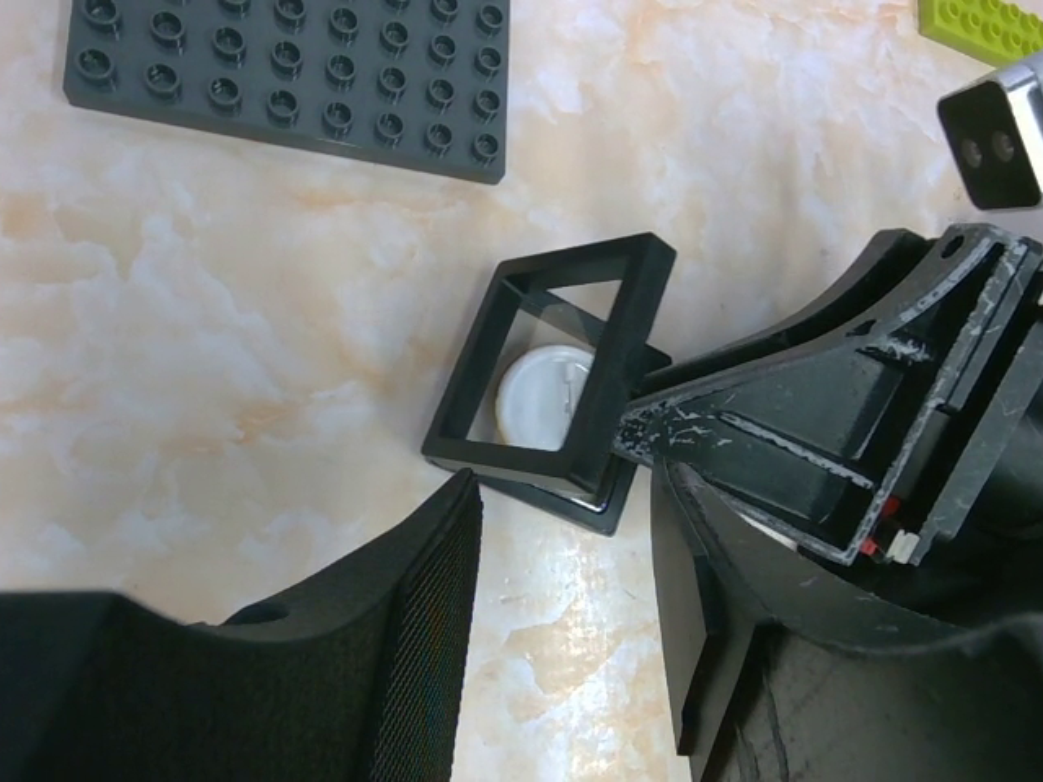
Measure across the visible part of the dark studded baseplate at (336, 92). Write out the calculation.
Actual size ≈ 12.9 cm
Opposite edges: (66, 92), (506, 92)
Apparent size = 506 - 66 = 440 px
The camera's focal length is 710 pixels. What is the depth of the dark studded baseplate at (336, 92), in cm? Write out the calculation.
Depth = focal length × actual size / apparent size = 710 × 12.9 / 440 = 20.8 cm
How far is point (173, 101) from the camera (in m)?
0.202
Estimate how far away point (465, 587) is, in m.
0.117
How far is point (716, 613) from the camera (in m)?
0.084
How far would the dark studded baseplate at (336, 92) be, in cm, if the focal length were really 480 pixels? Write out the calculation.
Depth = focal length × actual size / apparent size = 480 × 12.9 / 440 = 14.1 cm
